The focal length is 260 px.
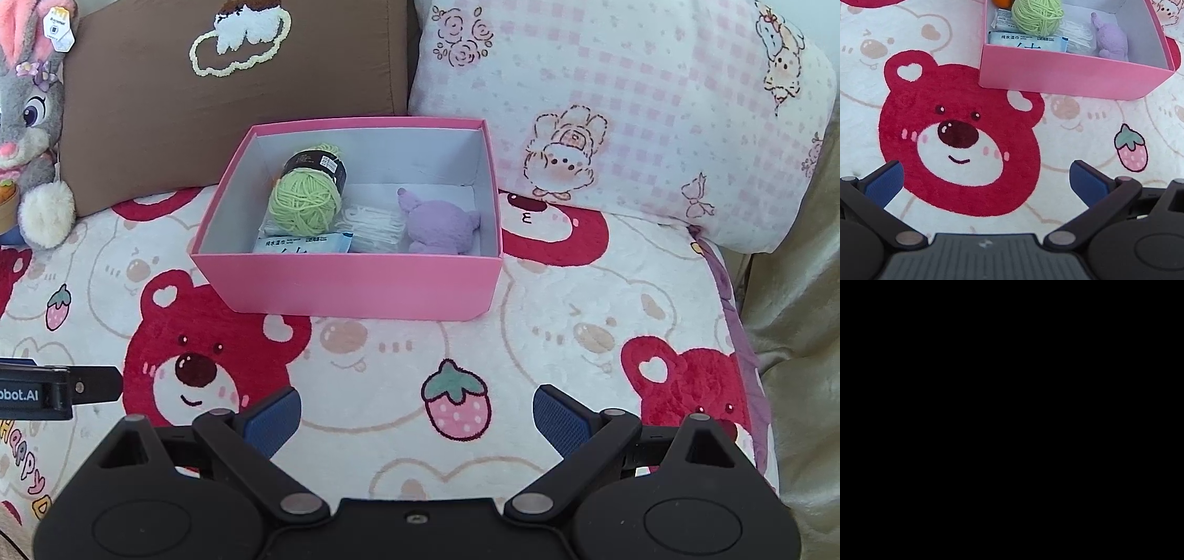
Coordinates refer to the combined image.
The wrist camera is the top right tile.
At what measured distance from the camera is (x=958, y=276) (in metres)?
0.051

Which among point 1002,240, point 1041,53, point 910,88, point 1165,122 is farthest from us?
point 1165,122

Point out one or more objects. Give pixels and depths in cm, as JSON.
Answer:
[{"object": "pink box", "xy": [1069, 77], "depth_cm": 34.6}, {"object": "green yarn ball", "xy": [1036, 7], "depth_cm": 32.9}, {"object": "white packet", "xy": [1079, 37], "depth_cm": 40.8}, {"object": "purple plush", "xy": [1112, 39], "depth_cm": 39.7}]

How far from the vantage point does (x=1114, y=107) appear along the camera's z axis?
413mm

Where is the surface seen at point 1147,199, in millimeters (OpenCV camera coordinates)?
(53, 25, 90)

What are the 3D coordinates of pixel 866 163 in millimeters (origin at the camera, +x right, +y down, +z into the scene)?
(-190, 37, 305)

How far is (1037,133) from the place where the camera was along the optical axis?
374 millimetres

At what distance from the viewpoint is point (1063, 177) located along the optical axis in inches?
14.26

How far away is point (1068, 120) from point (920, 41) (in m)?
0.266

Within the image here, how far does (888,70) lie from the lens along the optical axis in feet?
1.151

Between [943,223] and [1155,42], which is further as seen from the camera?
[1155,42]

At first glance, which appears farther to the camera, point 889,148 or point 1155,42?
point 1155,42

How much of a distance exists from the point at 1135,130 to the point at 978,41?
0.304 meters

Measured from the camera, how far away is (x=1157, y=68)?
0.315m

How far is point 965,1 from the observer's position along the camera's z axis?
0.411 metres

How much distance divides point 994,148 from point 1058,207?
0.121 m

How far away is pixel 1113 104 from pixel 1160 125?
10.7 cm

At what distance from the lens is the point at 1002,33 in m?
0.386
